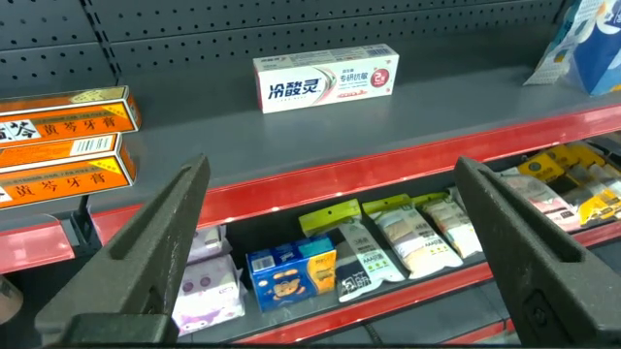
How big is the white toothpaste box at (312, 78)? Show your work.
Actual span ≈ 19.1 cm
Edges: (257, 86), (396, 68)
Span in pixels = √((396 − 257)² + (86 − 68)²) = 140 px
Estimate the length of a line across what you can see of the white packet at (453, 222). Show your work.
Actual span ≈ 15.8 cm
Edges: (435, 200), (476, 251)
Span in pixels = √((476 − 435)² + (251 − 200)²) = 65 px
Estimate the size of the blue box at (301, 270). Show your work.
Actual span ≈ 15.7 cm
Edges: (253, 283), (335, 261)
Span in pixels = √((335 − 253)² + (283 − 261)²) = 85 px
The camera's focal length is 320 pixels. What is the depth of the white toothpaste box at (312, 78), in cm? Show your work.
Distance = focal length × actual span ÷ span in pixels = 320 × 19.1 ÷ 140 = 43.7 cm
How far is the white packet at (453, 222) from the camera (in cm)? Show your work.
Distance = focal length × actual span ÷ span in pixels = 320 × 15.8 ÷ 65 = 77.8 cm
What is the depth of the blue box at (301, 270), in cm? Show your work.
Distance = focal length × actual span ÷ span in pixels = 320 × 15.7 ÷ 85 = 59.1 cm
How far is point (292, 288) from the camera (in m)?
0.618
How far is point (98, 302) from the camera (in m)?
0.067
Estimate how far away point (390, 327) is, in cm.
101.2
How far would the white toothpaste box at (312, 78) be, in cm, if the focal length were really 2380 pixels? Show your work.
Distance = focal length × actual span ÷ span in pixels = 2380 × 19.1 ÷ 140 = 324.7 cm
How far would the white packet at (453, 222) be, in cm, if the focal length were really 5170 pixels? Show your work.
Distance = focal length × actual span ÷ span in pixels = 5170 × 15.8 ÷ 65 = 1256.7 cm
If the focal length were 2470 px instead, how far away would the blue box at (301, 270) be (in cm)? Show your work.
Distance = focal length × actual span ÷ span in pixels = 2470 × 15.7 ÷ 85 = 456.2 cm
